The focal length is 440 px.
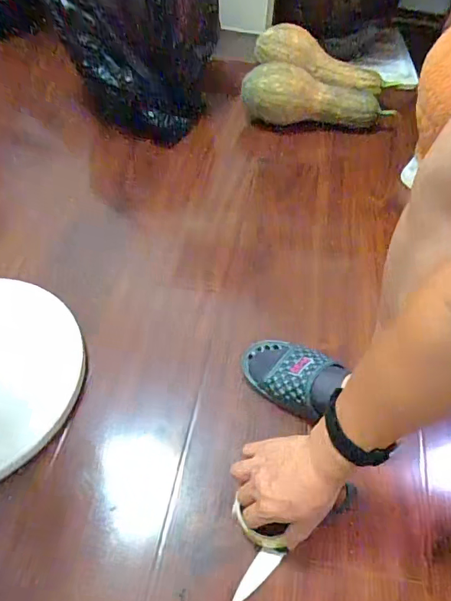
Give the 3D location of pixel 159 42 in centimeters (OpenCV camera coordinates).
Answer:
(-13.5, -52.6, 89.3)

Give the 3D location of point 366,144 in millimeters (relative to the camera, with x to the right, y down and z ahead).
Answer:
(366, -404, 1112)

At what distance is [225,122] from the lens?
1.073 metres

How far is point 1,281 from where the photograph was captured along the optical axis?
0.712 metres

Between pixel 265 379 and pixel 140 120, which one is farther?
pixel 140 120

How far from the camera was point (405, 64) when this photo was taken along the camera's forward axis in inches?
49.21

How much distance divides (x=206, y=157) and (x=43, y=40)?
448mm

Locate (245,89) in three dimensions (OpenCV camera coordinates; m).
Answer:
(0.047, -0.471, 0.969)

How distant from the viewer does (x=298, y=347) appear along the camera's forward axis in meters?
0.666

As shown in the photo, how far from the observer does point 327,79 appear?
3.501 ft

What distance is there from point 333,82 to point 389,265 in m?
0.807

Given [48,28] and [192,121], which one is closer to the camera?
[48,28]

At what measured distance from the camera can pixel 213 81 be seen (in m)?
1.005

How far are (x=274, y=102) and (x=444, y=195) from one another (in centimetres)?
74.9

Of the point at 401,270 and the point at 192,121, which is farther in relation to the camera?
the point at 192,121

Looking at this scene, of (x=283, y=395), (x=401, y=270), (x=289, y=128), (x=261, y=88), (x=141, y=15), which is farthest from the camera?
(x=289, y=128)

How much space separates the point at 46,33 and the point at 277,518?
3.030 feet

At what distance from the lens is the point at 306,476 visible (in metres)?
0.443

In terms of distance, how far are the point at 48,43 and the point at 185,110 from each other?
30.5cm

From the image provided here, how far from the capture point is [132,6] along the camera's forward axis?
82.5 centimetres

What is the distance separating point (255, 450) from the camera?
0.513 metres

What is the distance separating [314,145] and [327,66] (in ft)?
0.673

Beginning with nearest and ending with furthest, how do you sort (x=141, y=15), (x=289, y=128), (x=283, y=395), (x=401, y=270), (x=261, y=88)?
1. (x=401, y=270)
2. (x=283, y=395)
3. (x=141, y=15)
4. (x=261, y=88)
5. (x=289, y=128)
